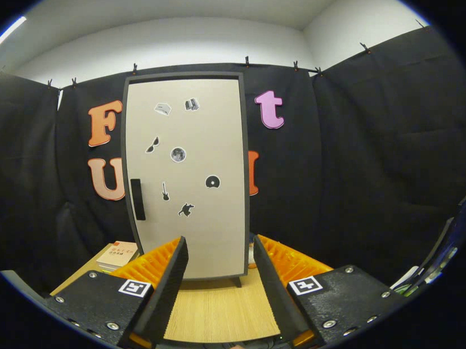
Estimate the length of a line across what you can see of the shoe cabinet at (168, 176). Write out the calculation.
True size ≈ 38.4 cm
Opposite edges: (123, 178), (248, 174)
Apparent size = sqrt((248 - 123)^2 + (178 - 174)^2) = 125 px
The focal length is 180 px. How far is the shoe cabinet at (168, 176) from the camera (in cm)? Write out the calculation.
Distance from the camera = focal length * true size / apparent size = 180 * 38.4 / 125 = 55.3 cm
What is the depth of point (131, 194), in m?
0.514
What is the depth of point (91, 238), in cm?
96.0
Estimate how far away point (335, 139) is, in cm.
98.3
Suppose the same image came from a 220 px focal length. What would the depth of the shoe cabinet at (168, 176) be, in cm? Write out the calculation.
Distance from the camera = focal length * true size / apparent size = 220 * 38.4 / 125 = 67.6 cm
